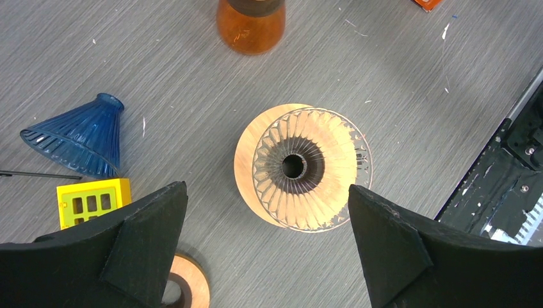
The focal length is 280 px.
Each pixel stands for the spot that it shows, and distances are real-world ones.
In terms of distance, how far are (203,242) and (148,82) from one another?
21.1 centimetres

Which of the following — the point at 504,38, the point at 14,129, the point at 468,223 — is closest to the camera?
the point at 14,129

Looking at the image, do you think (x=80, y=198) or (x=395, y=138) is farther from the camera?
(x=395, y=138)

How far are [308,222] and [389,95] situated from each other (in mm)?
236

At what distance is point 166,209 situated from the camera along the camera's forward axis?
0.121 meters

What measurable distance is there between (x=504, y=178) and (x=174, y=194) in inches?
18.51

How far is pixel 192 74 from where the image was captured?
13.92 inches

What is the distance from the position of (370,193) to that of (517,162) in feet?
1.378

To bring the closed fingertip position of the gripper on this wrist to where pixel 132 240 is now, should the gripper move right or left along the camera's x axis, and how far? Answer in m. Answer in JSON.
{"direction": "left", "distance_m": 0.044}

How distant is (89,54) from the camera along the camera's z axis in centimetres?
33.9

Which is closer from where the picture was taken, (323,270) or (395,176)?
(323,270)

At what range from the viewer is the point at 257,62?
366 millimetres

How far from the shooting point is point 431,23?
0.405 meters

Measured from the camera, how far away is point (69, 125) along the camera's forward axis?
0.865 feet

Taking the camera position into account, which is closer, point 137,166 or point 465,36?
point 137,166

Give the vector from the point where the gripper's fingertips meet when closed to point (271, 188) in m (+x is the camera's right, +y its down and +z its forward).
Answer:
(0.002, 0.012, 0.109)

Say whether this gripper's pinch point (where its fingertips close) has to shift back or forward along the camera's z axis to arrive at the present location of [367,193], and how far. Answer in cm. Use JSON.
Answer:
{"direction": "back", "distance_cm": 2.3}

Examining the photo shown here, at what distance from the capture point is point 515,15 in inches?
16.76

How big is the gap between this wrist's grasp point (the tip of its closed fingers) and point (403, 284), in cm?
7.9

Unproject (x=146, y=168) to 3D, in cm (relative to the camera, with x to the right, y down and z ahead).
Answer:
(-15.2, 1.5, 33.7)

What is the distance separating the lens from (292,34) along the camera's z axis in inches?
14.82

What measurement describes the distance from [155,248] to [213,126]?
0.834 feet

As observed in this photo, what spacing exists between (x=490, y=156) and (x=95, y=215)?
1.722ft

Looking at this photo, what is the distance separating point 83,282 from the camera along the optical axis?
2.69 inches

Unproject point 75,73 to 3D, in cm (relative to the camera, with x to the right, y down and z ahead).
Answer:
(-24.0, -10.0, 33.5)

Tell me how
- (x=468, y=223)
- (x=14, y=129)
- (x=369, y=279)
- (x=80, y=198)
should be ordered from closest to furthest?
(x=369, y=279)
(x=80, y=198)
(x=14, y=129)
(x=468, y=223)

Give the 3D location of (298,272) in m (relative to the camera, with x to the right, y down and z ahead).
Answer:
(0.034, 0.148, 0.351)
